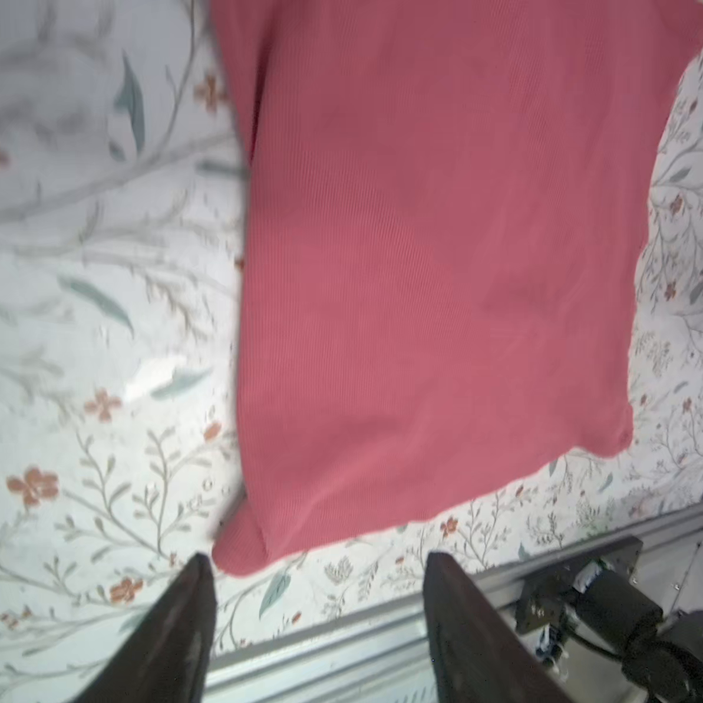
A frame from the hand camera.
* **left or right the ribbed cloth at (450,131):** right
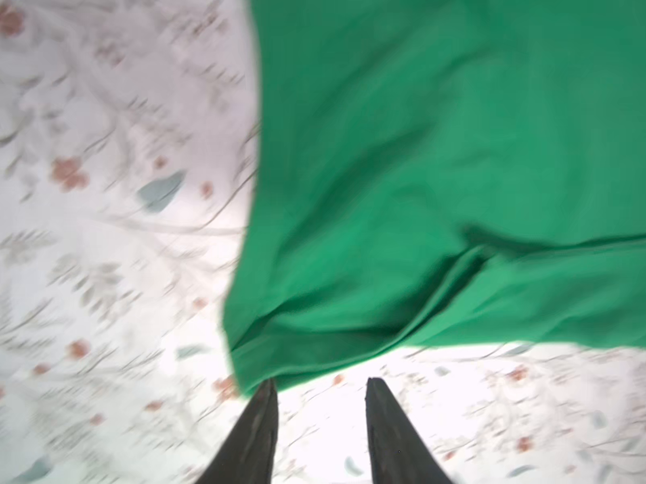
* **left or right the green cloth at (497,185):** right
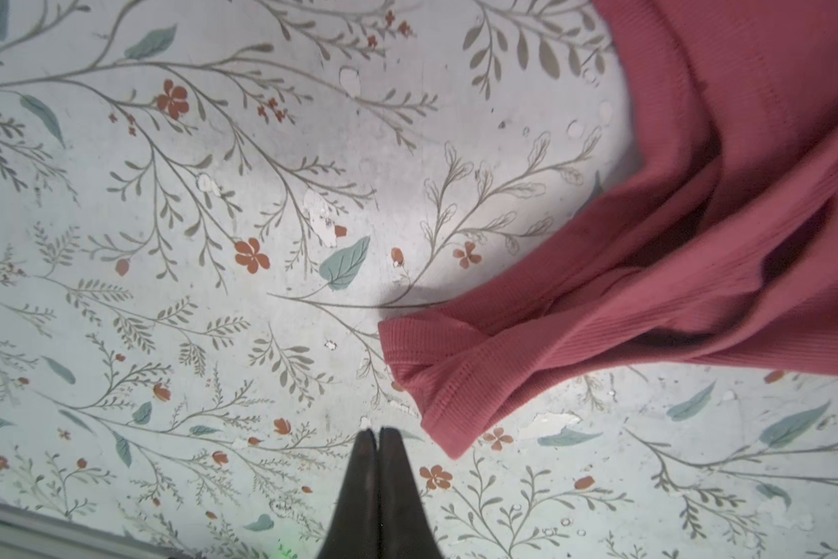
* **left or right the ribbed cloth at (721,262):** right
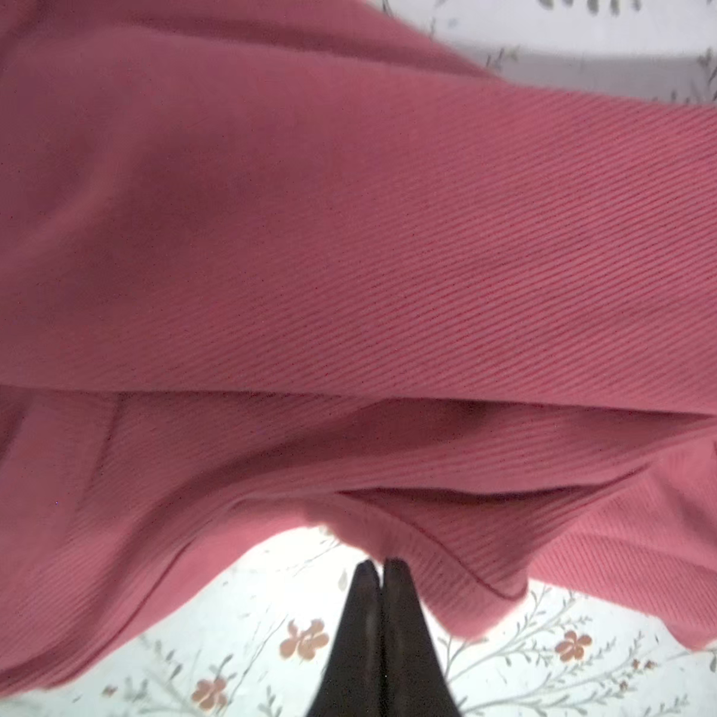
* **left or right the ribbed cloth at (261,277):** left
